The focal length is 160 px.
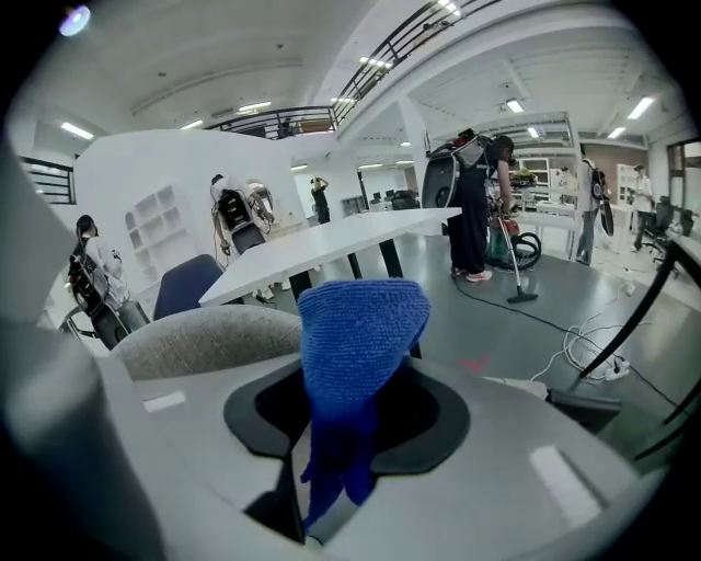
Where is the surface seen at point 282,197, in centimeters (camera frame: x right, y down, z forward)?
(-107.5, -125.8, 236.2)

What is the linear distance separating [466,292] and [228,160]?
3.37 metres

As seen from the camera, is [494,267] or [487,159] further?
[494,267]

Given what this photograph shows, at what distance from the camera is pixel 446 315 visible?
1.07 m

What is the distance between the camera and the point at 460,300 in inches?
44.87

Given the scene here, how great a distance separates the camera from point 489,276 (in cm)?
124.0

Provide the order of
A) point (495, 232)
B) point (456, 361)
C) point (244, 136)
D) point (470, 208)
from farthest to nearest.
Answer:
point (244, 136) → point (495, 232) → point (470, 208) → point (456, 361)

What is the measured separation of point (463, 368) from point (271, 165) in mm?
3211

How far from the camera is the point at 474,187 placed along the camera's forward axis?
90.4 centimetres

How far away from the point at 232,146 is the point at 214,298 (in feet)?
9.77

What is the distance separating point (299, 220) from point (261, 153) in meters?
1.25

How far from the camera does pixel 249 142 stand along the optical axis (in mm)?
1891

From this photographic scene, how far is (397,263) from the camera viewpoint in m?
0.57

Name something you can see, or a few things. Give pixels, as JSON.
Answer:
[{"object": "blue knitted cloth", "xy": [357, 339]}]

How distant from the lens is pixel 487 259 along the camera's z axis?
149.4 centimetres

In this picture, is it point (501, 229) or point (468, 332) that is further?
point (501, 229)

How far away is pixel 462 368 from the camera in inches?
26.94

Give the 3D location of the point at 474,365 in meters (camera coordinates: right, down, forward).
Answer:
(0.641, 0.453, 0.675)
